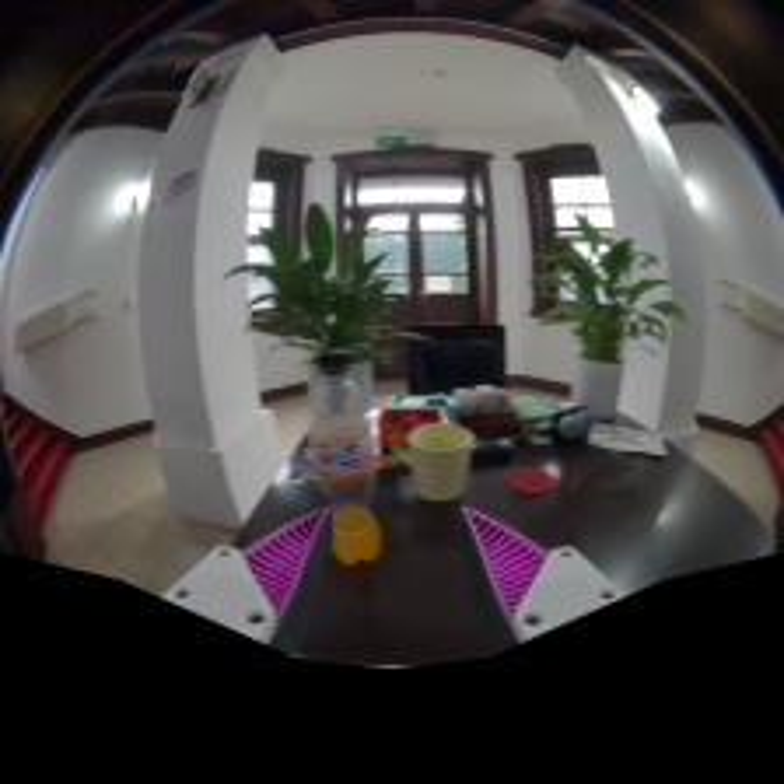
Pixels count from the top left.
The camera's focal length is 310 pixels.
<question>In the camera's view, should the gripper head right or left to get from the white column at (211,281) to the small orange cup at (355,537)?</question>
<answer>right</answer>
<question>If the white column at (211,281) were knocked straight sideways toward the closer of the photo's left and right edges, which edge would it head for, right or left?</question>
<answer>left</answer>
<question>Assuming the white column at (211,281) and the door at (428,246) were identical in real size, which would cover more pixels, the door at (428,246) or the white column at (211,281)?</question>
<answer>the white column</answer>
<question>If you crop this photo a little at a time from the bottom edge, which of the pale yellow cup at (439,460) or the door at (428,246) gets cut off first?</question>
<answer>the pale yellow cup</answer>
